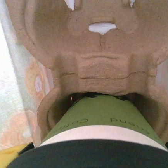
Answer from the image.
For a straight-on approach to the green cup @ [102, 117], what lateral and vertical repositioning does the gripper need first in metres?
right: 0.002 m / up: 0.024 m
